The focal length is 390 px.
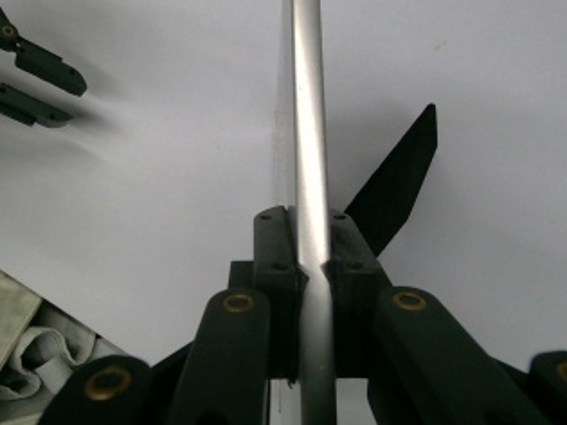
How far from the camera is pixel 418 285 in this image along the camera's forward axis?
0.229 meters

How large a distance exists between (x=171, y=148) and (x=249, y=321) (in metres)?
0.213

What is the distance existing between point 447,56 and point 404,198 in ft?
0.299

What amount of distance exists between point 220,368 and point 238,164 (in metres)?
0.202

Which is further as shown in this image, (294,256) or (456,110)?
(456,110)

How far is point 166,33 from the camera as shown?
0.271 meters

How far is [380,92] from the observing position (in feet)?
0.798

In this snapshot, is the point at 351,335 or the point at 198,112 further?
the point at 198,112

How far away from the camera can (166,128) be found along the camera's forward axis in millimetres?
261

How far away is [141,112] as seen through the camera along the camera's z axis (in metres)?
0.266

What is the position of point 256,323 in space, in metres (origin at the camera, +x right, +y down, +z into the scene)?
(-0.005, 0.019, 0.066)

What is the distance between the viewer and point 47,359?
0.964 ft

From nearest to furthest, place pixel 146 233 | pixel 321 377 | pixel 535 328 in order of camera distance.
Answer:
pixel 321 377 < pixel 535 328 < pixel 146 233

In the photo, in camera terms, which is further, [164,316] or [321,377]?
[164,316]

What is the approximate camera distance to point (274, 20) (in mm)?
261

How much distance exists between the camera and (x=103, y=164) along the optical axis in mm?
264

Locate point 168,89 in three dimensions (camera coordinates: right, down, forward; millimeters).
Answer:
(-80, -85, 265)

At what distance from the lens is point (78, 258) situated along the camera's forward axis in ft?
0.845

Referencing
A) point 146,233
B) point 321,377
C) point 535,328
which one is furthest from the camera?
point 146,233

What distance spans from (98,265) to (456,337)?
0.245 metres

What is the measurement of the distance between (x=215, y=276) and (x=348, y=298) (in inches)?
6.91

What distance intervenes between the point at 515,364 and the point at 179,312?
19.5 cm

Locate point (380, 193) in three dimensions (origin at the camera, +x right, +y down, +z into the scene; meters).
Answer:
(0.055, -0.011, 0.226)
